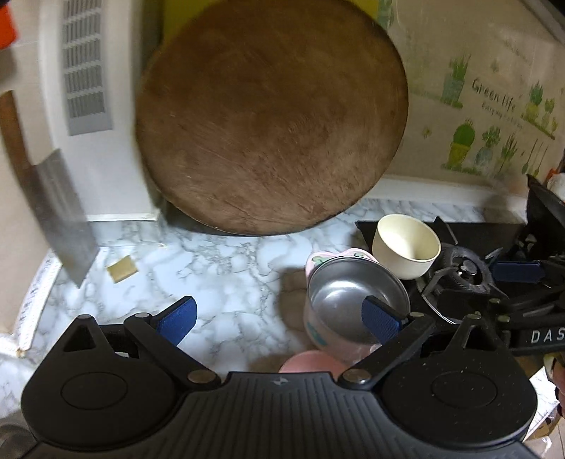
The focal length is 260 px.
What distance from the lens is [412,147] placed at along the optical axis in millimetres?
519

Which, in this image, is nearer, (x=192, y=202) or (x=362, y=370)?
(x=362, y=370)

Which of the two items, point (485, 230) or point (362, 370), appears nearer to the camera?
point (362, 370)

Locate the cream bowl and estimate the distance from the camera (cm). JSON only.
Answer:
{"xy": [405, 247], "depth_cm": 44.1}

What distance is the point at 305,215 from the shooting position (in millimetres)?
443

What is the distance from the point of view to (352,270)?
1.102 feet

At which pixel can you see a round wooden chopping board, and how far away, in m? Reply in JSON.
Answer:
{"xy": [272, 117], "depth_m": 0.311}

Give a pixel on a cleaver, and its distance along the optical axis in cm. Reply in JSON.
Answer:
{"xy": [59, 219], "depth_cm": 28.2}

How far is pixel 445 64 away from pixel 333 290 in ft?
1.696

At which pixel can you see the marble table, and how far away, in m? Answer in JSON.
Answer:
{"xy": [219, 268], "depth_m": 0.394}

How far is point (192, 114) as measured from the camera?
0.925 feet

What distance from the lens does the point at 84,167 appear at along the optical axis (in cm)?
30.8

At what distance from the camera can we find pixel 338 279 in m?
0.335

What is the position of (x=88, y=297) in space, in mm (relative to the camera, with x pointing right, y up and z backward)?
(-288, -96, -314)

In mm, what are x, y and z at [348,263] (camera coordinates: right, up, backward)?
(88, -38, -332)

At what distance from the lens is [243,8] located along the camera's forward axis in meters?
0.205

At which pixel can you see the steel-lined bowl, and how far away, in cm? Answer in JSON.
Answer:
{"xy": [349, 303], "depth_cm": 32.9}

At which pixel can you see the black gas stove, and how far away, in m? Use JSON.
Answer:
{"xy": [469, 272], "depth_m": 0.363}

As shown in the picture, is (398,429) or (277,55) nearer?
(398,429)

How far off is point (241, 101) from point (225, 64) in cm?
5.2

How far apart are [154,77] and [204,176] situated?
15.2cm

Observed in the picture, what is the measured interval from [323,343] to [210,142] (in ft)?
0.905

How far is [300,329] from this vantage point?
326 mm
